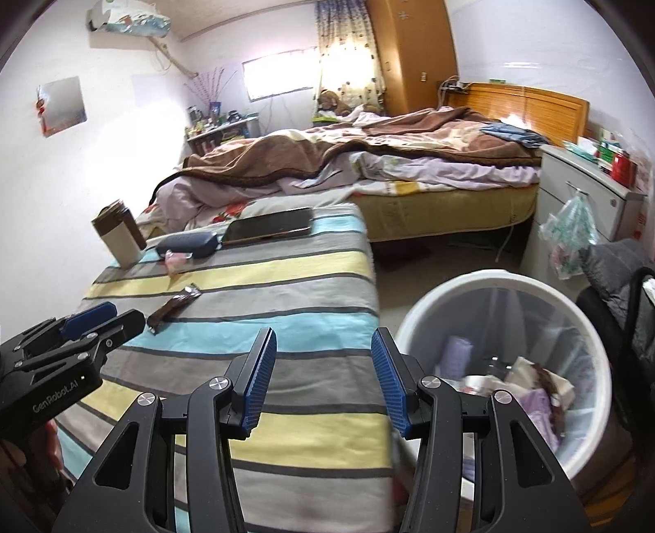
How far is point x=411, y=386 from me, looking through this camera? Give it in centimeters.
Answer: 8 cm.
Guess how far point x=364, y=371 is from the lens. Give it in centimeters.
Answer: 19 cm.
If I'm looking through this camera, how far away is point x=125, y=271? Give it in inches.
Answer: 16 in.
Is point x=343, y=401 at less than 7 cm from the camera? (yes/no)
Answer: No.
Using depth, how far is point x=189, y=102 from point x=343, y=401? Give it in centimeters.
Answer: 315 cm.
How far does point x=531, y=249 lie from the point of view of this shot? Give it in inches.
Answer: 30 in.
